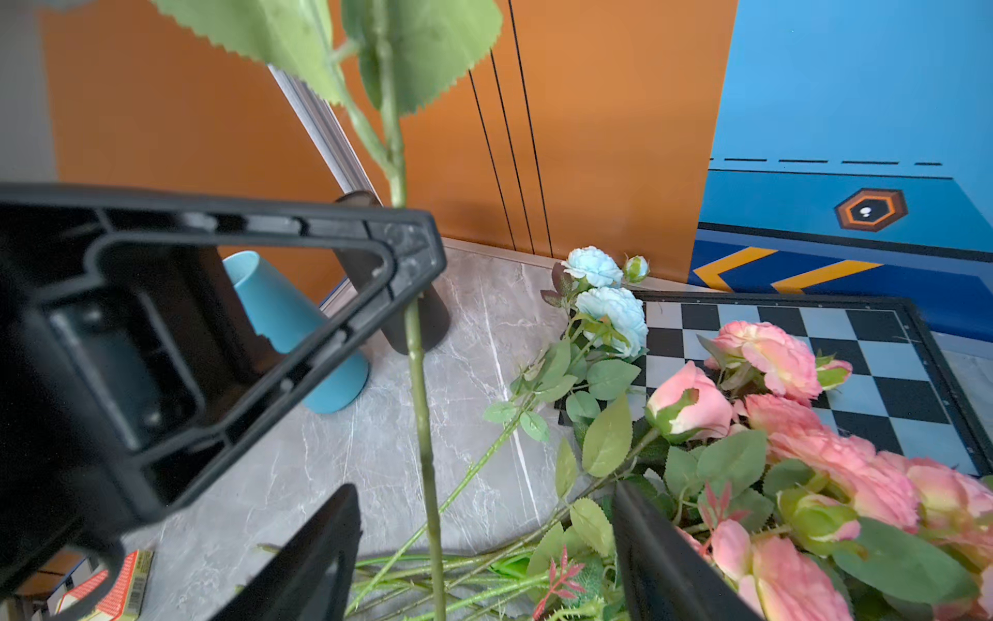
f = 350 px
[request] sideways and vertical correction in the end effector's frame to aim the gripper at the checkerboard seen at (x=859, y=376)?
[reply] Right 32.6 cm, down 10.2 cm
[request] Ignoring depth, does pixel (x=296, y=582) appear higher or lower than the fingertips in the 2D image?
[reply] Lower
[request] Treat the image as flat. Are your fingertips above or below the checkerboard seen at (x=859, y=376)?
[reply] Below
